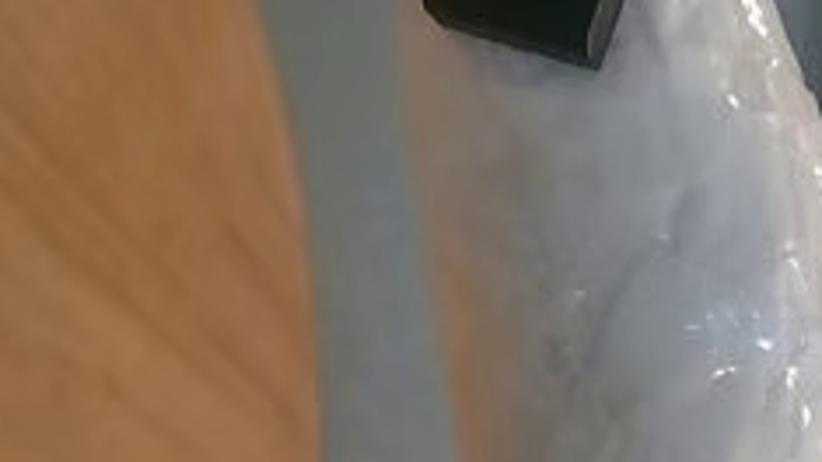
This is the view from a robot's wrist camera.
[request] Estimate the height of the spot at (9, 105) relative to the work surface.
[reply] 0.0 inches.
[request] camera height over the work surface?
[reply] 7.9 inches.
